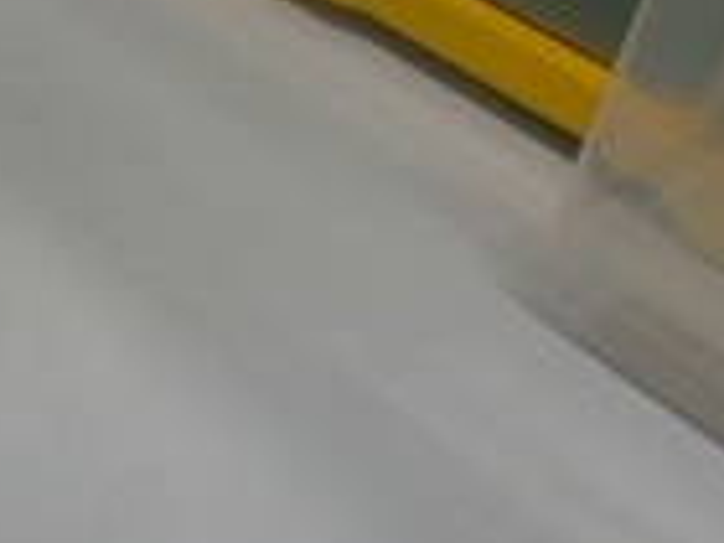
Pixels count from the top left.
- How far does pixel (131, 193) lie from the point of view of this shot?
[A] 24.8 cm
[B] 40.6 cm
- [A]
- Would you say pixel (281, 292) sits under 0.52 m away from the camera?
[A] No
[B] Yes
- [B]
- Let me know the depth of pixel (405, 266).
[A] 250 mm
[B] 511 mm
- [A]
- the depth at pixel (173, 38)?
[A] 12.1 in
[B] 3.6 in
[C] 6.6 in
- [A]
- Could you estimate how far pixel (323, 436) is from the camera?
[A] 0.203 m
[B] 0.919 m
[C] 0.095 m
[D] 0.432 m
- [A]
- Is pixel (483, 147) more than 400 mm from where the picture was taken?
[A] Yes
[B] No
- [B]
